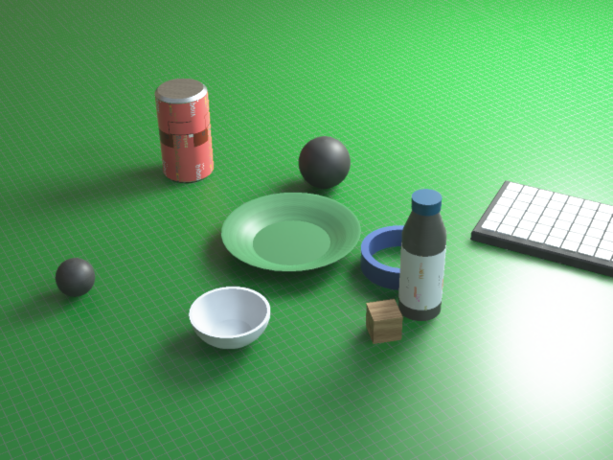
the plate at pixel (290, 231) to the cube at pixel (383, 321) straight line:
0.223 m.
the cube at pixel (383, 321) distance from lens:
0.994 m.
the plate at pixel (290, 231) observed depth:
1.173 m.
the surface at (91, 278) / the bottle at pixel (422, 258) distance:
0.360 m.
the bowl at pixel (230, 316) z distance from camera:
1.039 m.
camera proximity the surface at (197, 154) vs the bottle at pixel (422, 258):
The bottle at pixel (422, 258).
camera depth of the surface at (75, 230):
1.188 m.
